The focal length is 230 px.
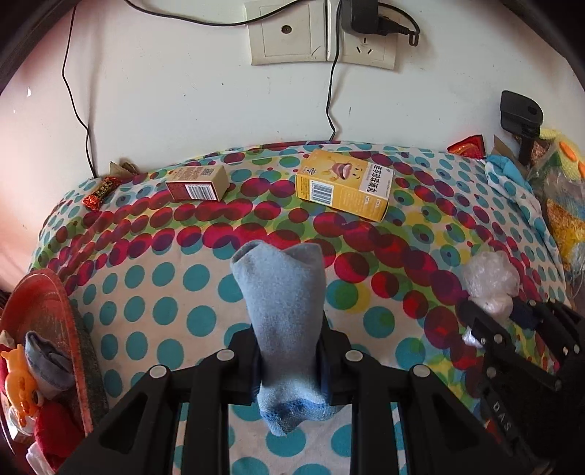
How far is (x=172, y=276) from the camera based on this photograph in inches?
6.85

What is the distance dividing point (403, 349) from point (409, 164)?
234 millimetres

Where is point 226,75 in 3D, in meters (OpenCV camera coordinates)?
(-0.072, -0.204, 0.190)

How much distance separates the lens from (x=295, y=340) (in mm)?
86

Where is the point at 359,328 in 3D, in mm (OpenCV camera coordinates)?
(49, 52, 143)

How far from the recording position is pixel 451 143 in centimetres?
26.4

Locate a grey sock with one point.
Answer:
[48, 365]

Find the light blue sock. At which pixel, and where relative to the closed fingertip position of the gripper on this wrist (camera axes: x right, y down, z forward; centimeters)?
[283, 311], offset (-0.2, -1.1, -4.2)

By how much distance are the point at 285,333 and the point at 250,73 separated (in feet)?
0.860

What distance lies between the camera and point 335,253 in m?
0.179

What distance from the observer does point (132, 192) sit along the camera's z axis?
0.249 meters

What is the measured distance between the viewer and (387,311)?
149mm

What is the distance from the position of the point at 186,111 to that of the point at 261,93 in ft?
0.320

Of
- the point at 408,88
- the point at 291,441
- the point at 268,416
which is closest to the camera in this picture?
the point at 268,416

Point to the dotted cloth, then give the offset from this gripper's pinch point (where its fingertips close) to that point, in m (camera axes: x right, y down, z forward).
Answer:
(153, 292), offset (-0.115, -0.001, 0.034)

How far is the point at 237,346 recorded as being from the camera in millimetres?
84

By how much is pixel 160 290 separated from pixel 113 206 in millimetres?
172

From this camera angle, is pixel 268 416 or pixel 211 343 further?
pixel 211 343

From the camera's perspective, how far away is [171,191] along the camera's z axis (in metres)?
0.215

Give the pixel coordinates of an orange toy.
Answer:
(18, 380)

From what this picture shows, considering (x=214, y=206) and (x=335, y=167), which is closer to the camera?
(x=335, y=167)
